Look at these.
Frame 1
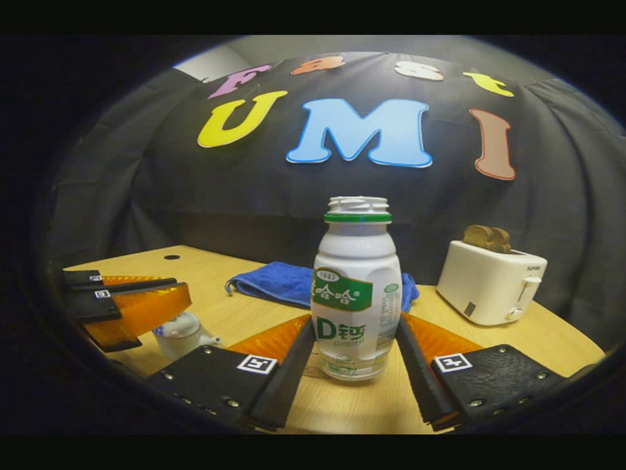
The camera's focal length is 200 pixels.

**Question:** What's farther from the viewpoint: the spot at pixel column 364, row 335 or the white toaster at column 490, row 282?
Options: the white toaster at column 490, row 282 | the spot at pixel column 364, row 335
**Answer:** the white toaster at column 490, row 282

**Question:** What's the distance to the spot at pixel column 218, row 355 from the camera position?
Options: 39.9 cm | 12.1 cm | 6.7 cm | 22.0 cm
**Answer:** 6.7 cm

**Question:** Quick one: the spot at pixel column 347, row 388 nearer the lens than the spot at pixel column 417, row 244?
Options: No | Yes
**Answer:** Yes

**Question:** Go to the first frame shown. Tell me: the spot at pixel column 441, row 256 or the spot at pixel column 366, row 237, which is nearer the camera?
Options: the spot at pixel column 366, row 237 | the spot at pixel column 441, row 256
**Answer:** the spot at pixel column 366, row 237

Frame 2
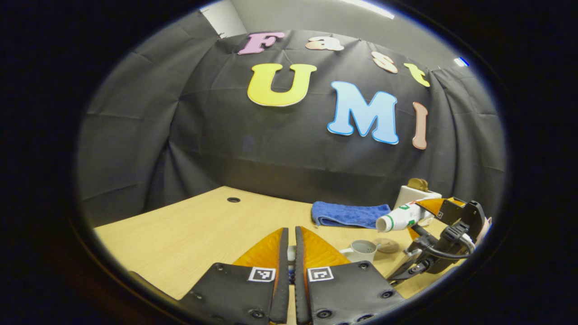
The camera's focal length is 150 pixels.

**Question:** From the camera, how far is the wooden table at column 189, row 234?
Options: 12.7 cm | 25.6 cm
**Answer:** 25.6 cm

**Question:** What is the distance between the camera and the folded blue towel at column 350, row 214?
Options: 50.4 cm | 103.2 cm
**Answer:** 50.4 cm

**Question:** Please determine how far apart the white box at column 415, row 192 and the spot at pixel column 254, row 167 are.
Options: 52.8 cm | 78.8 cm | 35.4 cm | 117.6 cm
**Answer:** 78.8 cm

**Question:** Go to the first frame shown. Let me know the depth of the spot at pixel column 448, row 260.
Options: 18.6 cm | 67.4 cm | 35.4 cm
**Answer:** 35.4 cm

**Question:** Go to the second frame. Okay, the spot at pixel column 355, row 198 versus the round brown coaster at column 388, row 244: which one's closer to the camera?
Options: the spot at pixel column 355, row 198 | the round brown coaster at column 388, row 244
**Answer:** the round brown coaster at column 388, row 244

